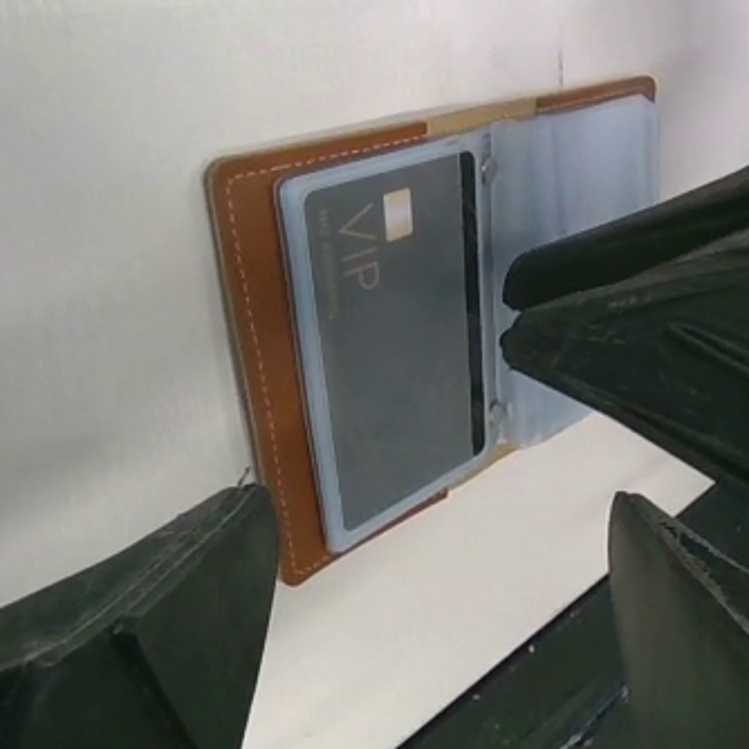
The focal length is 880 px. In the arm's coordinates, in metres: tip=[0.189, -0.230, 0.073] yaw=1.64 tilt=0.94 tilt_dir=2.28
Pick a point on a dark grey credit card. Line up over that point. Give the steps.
Dark grey credit card: pixel (393, 238)
Where the gripper would land: (226, 402)
Offset right in the image ≈ 0.042 m
Offset up in the image ≈ 0.030 m
Image right, in the arm's axes = (cos(yaw), sin(yaw)) = (cos(1.64), sin(1.64)) = (-0.069, 0.998)
Image up, in the arm's axes = (-sin(yaw), cos(yaw)) = (-0.998, -0.069)
Move = offset right × image right + offset up × image up = 0.042 × (-0.069, 0.998) + 0.030 × (-0.998, -0.069) = (-0.033, 0.040) m
Goal = tip + move = (0.189, -0.230) + (-0.033, 0.040) = (0.156, -0.190) m
Distance to move = √((-0.033)² + 0.040²) = 0.052 m
Already lined up (within 0.02 m)? 0.052 ≥ 0.02, so no
